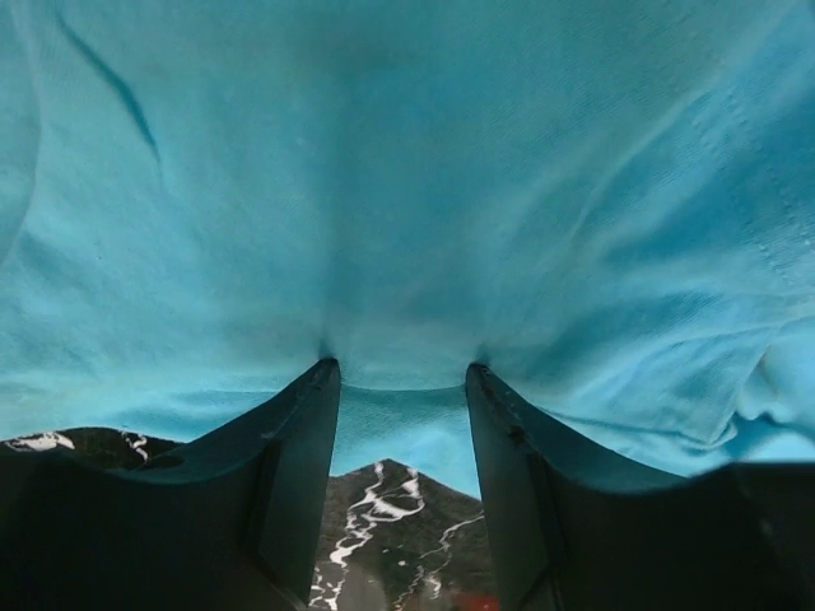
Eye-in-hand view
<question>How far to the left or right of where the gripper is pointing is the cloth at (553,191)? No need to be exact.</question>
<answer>right: 3 centimeters</answer>
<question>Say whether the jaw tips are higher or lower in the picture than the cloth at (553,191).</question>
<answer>lower</answer>
